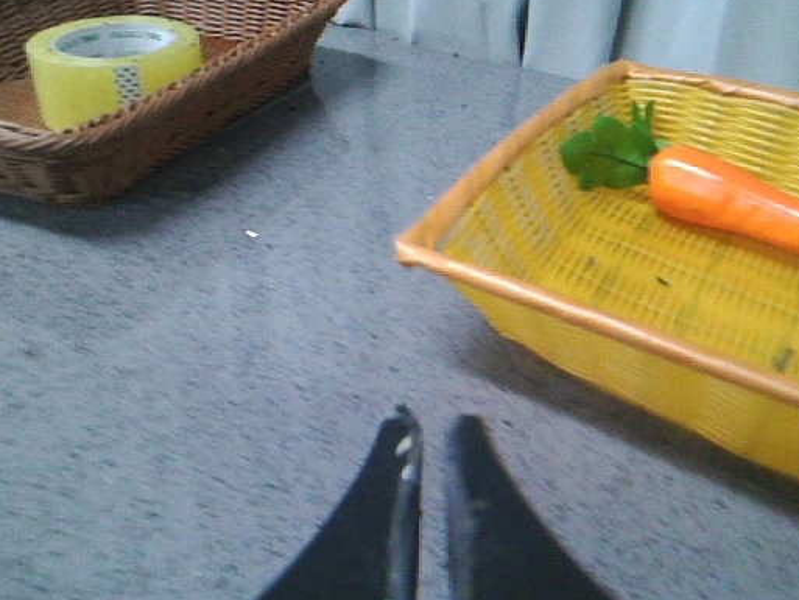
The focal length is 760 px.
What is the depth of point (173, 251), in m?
0.424
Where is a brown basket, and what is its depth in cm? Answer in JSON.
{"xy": [27, 155], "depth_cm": 39.4}
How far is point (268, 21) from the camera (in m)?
0.664
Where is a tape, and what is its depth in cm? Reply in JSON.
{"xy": [97, 64], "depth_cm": 47.1}
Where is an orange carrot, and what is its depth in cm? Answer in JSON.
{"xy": [695, 186], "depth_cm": 43.0}
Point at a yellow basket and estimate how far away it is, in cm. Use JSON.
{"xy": [712, 329], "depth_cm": 37.3}
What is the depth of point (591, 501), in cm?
29.6
